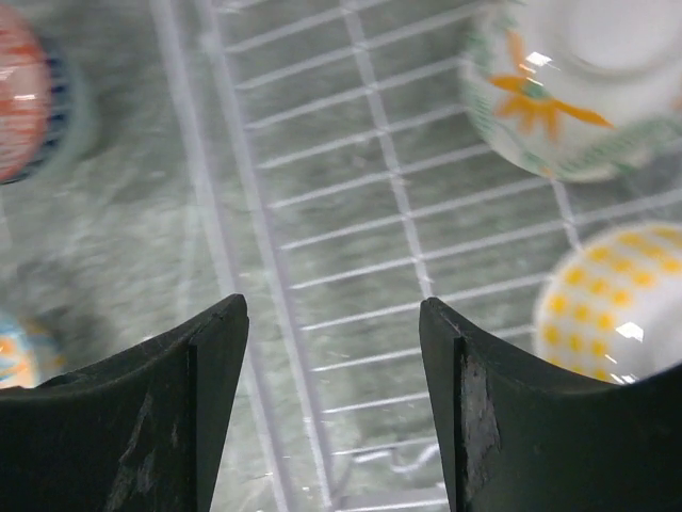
Prompt: How much distance lies between the surface at column 281, row 454 and the surface at column 181, row 339, point to point?
[a] 38.5 cm
[b] 24.5 cm
Response: [b] 24.5 cm

Prompt: how far away is the surface at column 281, row 454 from the camera in this shot
[a] 159.5 cm
[b] 53.3 cm
[c] 92.2 cm
[d] 30.8 cm
Response: [d] 30.8 cm

Prompt: What depth does the camera see the surface at column 442, row 476 at?
[a] 14.1 cm
[b] 28.4 cm
Response: [b] 28.4 cm

Prompt: Now determine: the surface at column 181, row 339 or the surface at column 311, row 429, which is farther from the camera?
[a] the surface at column 311, row 429
[b] the surface at column 181, row 339
Response: [a] the surface at column 311, row 429

Prompt: Find the distance between the surface at column 311, row 429 and the surface at column 391, row 34.
[a] 28.7 cm
[b] 15.2 cm
[c] 54.1 cm
Response: [a] 28.7 cm

Prompt: Is the surface at column 205, row 323 less than 6 cm from the camera?
[a] No
[b] Yes
Response: [a] No

